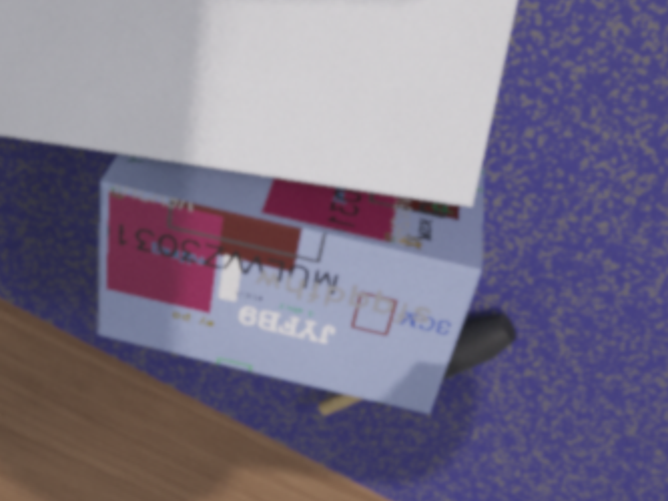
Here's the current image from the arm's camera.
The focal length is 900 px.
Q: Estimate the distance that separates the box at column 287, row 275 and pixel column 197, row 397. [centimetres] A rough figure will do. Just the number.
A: 9
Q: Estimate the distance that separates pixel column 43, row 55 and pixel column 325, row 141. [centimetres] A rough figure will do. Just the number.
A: 5
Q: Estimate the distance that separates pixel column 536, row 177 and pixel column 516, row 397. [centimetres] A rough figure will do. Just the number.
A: 7
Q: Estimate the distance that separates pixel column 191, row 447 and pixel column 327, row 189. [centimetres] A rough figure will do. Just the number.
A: 12
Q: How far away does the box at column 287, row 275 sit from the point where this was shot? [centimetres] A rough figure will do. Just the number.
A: 18
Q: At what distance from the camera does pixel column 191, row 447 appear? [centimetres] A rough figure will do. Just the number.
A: 27
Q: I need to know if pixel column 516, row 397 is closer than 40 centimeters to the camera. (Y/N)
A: Y
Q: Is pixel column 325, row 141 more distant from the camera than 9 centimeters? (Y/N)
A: Y
